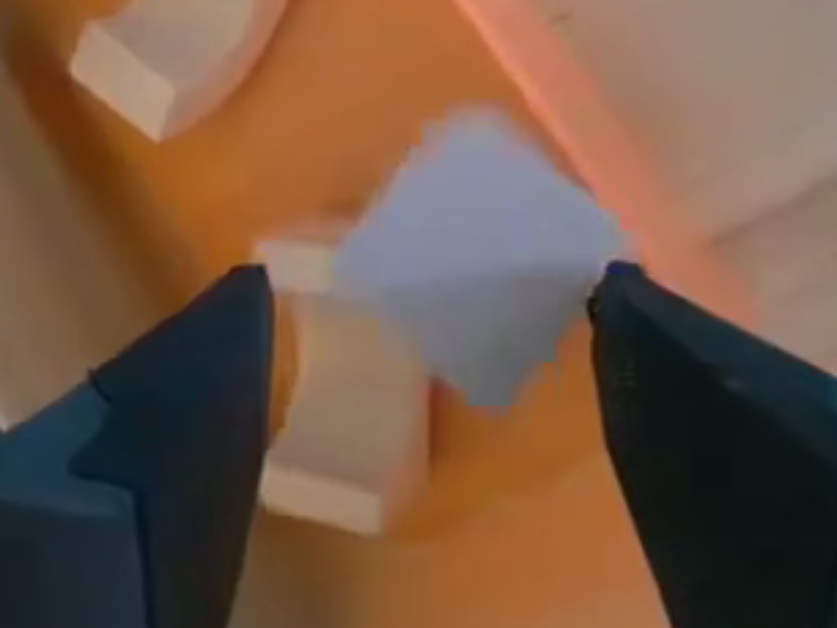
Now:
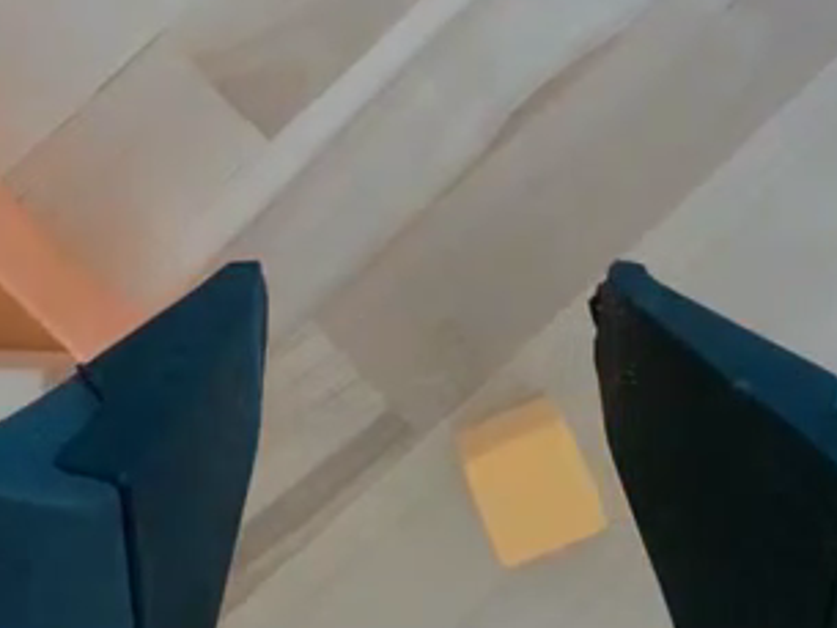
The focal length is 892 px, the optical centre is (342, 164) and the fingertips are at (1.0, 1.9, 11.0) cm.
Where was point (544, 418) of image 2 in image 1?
out of view
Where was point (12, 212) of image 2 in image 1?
[549, 34]
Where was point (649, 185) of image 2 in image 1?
out of view
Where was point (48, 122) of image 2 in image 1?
out of view
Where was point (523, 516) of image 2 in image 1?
out of view
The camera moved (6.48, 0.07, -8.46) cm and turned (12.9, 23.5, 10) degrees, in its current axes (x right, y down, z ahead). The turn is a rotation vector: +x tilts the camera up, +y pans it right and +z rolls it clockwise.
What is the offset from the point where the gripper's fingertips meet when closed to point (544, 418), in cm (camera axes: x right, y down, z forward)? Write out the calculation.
In image 1: out of view, so can't triangulate
Depth by eye ≈ 24.0 cm
Right of the camera = (x - centre x) × depth / focal length = (544 - 342) × 24.0 / 892 = 5.4 cm
Down from the camera = (y - centre y) × depth / focal length = (418 - 164) × 24.0 / 892 = 6.8 cm
From the fingertips = (right, down, depth) - fingertips = (5.4, 6.8, 24.0) - (1.0, 1.9, 11.0) = (4.4, 4.9, 13.0) cm
Between the fingers? no
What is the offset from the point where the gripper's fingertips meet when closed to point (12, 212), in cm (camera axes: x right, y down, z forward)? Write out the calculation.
In image 1: (549, 34)
Lens distortion: small
With the camera's turn undone = (549, 34) rotated by (-12.9, -23.5, -10) degrees = (170, 237)
Parallax in x = 170 - 12 = 158 px
Pixels from centre = 170 - 342 = -172 px
Depth = (focal length × move right - pixels from centre × move ahead) / parallax = (892 × 6.48 - (-172) × (-8.46)) / 158 = (5780.16 - 1455.12) / 158 = 4325.04 / 158 = 27.4 cm
Right of the camera = (x - centre x) × depth / focal length = (12 - 342) × 27.4 / 892 = -10.1 cm
Down from the camera = (y - centre y) × depth / focal length = (212 - 164) × 27.4 / 892 = 1.5 cm
From the fingertips = (right, down, depth) - fingertips = (-10.1, 1.5, 27.4) - (1.0, 1.9, 11.0) = (-11.1, -0.4, 16.4) cm
Between the fingers? no
